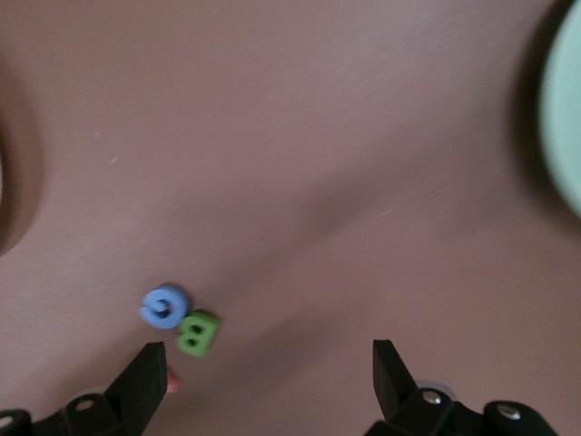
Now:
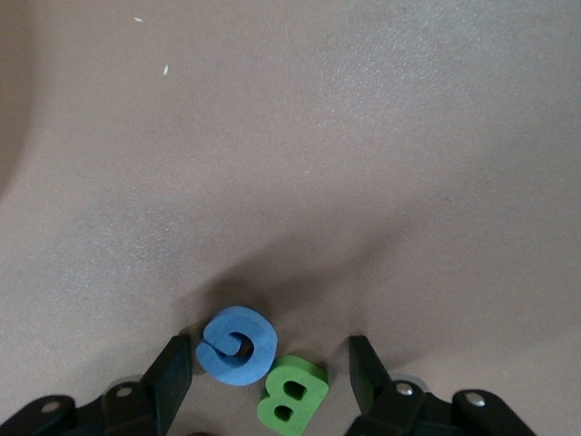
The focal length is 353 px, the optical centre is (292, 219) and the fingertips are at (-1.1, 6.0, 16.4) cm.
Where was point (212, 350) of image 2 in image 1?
[149, 310]
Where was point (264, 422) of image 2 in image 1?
[180, 349]
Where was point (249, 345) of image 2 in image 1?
[170, 306]
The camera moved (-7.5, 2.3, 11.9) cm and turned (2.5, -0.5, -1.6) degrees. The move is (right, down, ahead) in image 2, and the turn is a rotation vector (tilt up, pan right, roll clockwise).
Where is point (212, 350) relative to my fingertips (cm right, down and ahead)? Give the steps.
Same point in image 1: (149, 310)
Lens distortion: small
Corrected for the turn = (149, 310) rotated by (-2.5, 0.5, 1.6) degrees = (148, 322)
Parallax in x = 148 - 212 = -64 px
Pixels from centre = 148 - 292 = -144 px
Depth = (focal length * move right - pixels from centre * move ahead) / parallax = (353 * (-7.5) - (-144) * 11.9) / (-64) = (-2647.5 - (-1713.6)) / (-64) = -933.9 / (-64) = 14.6 cm
Right of the camera = (x - centre x) * depth / focal length = (212 - 292) * 14.6 / 353 = -3.3 cm
Down from the camera = (y - centre y) * depth / focal length = (350 - 219) * 14.6 / 353 = 5.4 cm
Offset = (right, down, depth) - fingertips = (-3.3, 5.4, 14.6) - (-1.1, 6.0, 16.4) = (-2.2, -0.6, -1.8) cm
Between the fingers? maybe
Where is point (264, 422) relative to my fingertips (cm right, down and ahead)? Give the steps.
Same point in image 1: (180, 349)
Lens distortion: small
Corrected for the turn = (180, 349) rotated by (-2.5, 0.5, 1.6) degrees = (178, 363)
Parallax in x = 178 - 264 = -86 px
Pixels from centre = 178 - 292 = -114 px
Depth = (focal length * move right - pixels from centre * move ahead) / parallax = (353 * (-7.5) - (-114) * 11.9) / (-86) = (-2647.5 - (-1356.6)) / (-86) = -1290.9 / (-86) = 15.0 cm
Right of the camera = (x - centre x) * depth / focal length = (264 - 292) * 15.0 / 353 = -1.2 cm
Down from the camera = (y - centre y) * depth / focal length = (422 - 219) * 15.0 / 353 = 8.6 cm
Offset = (right, down, depth) - fingertips = (-1.2, 8.6, 15.0) - (-1.1, 6.0, 16.4) = (-0.1, 2.6, -1.4) cm
Between the fingers? no
